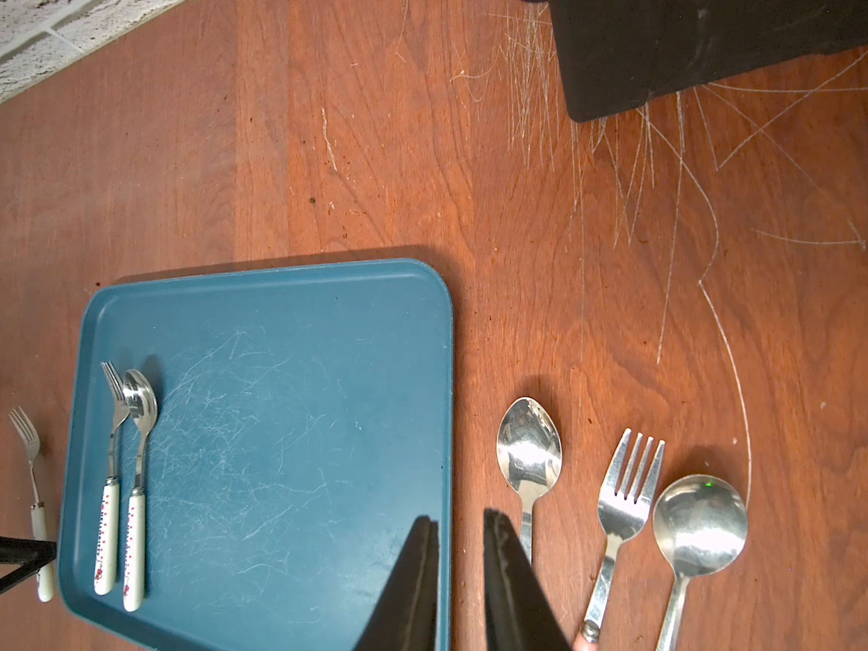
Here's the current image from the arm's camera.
Input: How far forward of the tool tip is the spoon near (701,513), along the tool axis? No need to be exact.
Output: Around 2 inches.
Input: In this wrist-cam shot, is the fork near (623,508) on the left or the right side of the fingers?
Output: Right.
Input: Left or right: which way must the jaws travel to line up with the blue tray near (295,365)?
Output: Left.
